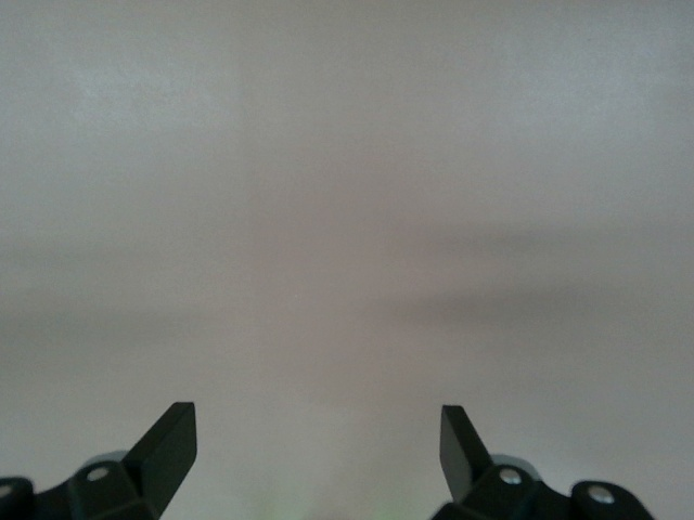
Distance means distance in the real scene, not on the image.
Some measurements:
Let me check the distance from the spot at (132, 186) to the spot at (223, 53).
18.1 cm or so.
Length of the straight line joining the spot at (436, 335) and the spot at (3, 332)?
Around 54.3 cm.
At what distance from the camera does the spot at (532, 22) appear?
Roughly 44.7 cm from the viewpoint.
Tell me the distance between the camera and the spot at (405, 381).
The spot at (405, 381) sits about 55.5 cm away.
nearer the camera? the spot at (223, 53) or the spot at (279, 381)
The spot at (223, 53), by the look of it.
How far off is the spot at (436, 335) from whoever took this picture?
Close to 53.9 cm.
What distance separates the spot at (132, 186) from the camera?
Somewhere near 47.9 cm.
